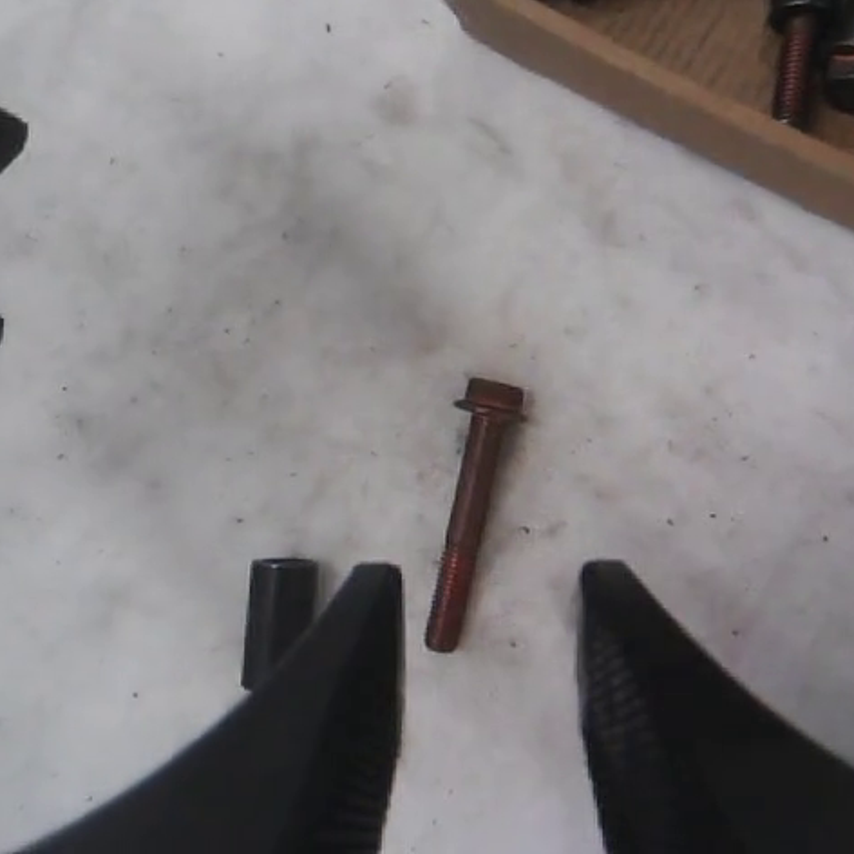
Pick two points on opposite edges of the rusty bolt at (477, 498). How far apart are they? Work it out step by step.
True size: about 7.1 cm
Endpoints: (460, 638), (493, 380)
Size in the image = sqrt((493 - 460)^2 + (638 - 380)^2) = 260 px
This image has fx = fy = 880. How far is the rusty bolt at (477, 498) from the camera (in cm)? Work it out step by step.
Depth = focal length * true size / size in the image = 880 * 7.1 / 260 = 24.0 cm
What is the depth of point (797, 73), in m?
0.228
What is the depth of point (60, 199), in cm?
28.3
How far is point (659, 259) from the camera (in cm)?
24.3
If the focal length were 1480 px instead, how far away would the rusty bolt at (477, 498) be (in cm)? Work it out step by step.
Depth = focal length * true size / size in the image = 1480 * 7.1 / 260 = 40.4 cm
